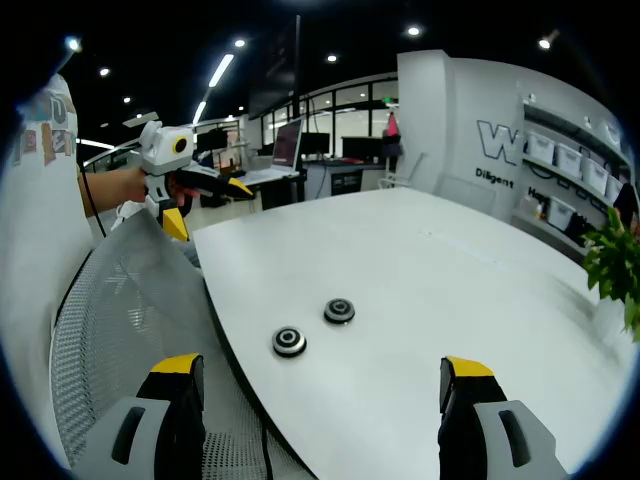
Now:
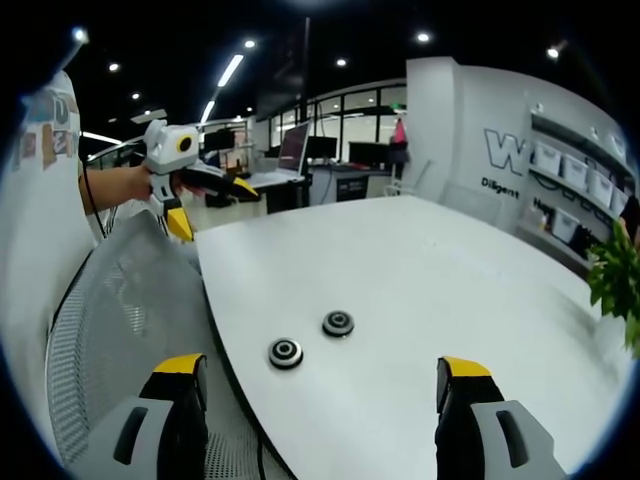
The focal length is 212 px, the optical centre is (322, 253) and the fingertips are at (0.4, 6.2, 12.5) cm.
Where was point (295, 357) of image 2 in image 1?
[299, 345]
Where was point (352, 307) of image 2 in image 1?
[352, 295]
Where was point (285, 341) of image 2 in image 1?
[288, 329]
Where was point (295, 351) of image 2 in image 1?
[298, 339]
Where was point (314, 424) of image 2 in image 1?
[320, 411]
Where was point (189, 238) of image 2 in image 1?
[185, 238]
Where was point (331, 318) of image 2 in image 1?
[332, 305]
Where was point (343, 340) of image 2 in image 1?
[345, 327]
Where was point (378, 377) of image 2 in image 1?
[380, 363]
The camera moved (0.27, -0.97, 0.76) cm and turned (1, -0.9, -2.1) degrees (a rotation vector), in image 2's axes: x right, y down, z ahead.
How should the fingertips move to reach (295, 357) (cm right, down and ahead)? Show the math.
Match in image 1: (299, 345)
Lens distortion: too large to triangulate
Depth by eye ≈ 23.0 cm
Right of the camera ≈ -3.2 cm
Down from the camera ≈ 12.4 cm
From the fingertips = (right, down, depth) − fingertips = (-3.2, 12.4, 23.0) − (0.4, 6.2, 12.5) = (-3.6, 6.2, 10.5) cm
Between the fingers? no
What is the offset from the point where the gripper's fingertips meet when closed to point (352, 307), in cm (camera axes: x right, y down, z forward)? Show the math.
Match in image 1: (352, 295)
Lens distortion: small
Corrected for the turn = (352, 295) rotated by (-1, 0.9, 2.1) degrees = (354, 300)
Parallax in y = 300 − 307 = -7 px, too small to triangulate
Depth by eye ≈ 33.9 cm
Right of the camera ≈ 4.9 cm
Down from the camera ≈ 9.0 cm
From the fingertips = (right, down, depth) − fingertips = (4.9, 9.0, 33.9) − (0.4, 6.2, 12.5) = (4.5, 2.8, 21.4) cm
Between the fingers? no
